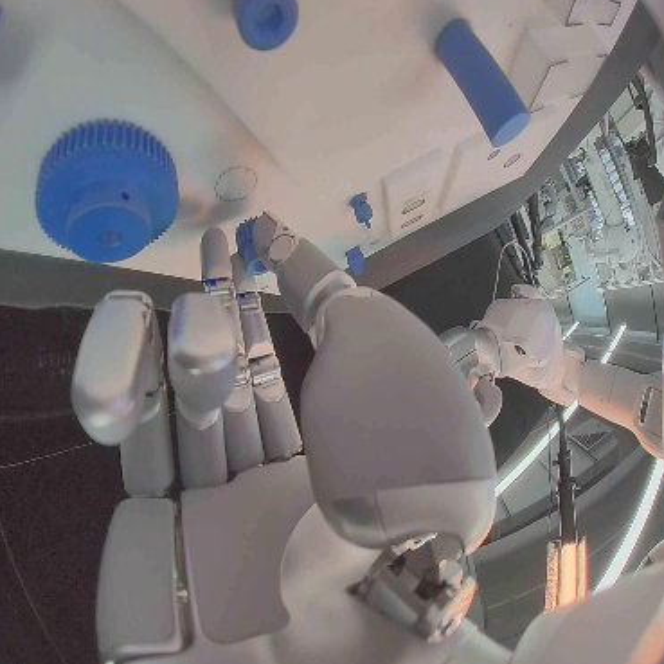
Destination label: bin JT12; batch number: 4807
- distance from the surface at [430, 175] to the blue gear at pixel [107, 189]? (in cm) Answer in a sentence.
- A straight line from the surface at [430, 175] to the blue gear at pixel [107, 189] would be 21.5 centimeters long.
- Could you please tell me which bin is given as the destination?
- Bin JT12
- How far is the blue gear at pixel [107, 189] from where the picture was taken? (in cm) Answer in a sentence.
- From the lens, the blue gear at pixel [107, 189] is about 5.6 centimeters away.
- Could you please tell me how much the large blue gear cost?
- I can't tell the gear's price from the photo.
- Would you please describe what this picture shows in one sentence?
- A grey robotic hand reaches toward a pale surface holding blue gears and other blue parts, with another robot hand and arm and some bright light strips in the background.
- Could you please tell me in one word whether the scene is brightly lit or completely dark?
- Bright
